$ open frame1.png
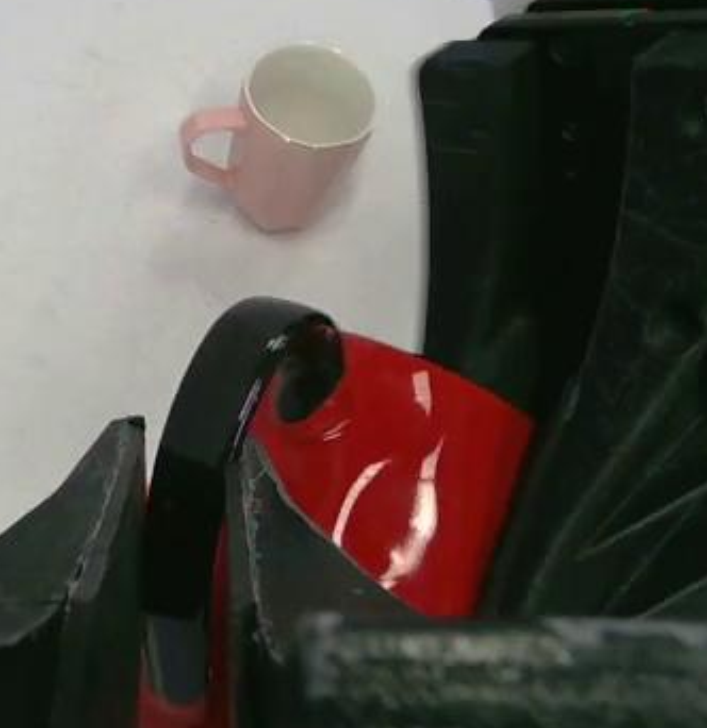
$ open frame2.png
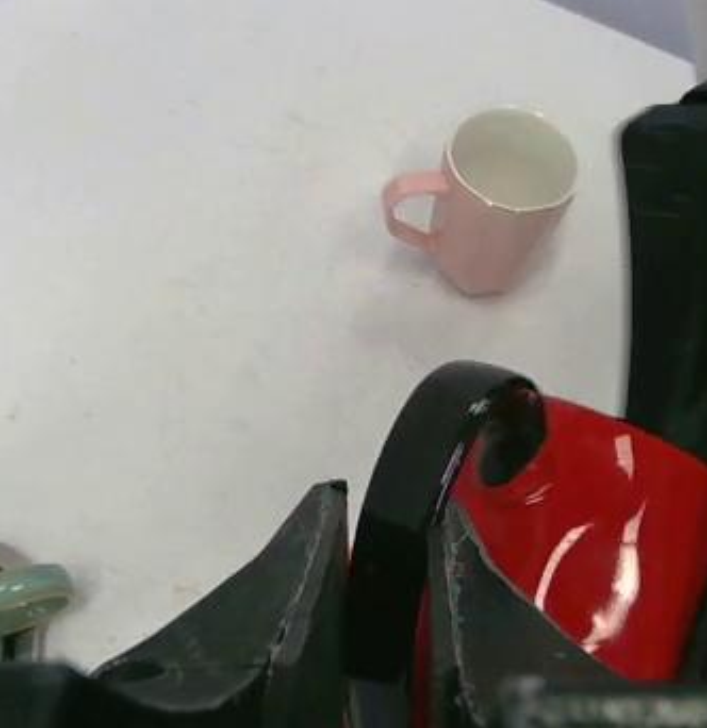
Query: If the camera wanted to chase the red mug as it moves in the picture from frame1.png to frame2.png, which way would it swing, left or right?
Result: right
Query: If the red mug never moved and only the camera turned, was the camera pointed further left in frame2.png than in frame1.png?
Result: yes
